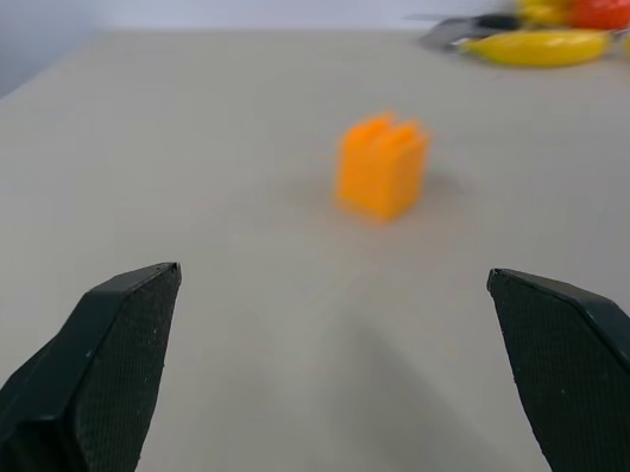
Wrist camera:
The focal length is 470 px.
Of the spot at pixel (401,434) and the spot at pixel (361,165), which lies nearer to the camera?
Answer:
the spot at pixel (401,434)
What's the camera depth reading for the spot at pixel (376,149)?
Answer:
8.6 in
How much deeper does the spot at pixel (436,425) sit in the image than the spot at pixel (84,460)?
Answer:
2.3 in
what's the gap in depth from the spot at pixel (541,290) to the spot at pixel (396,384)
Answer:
2.1 in
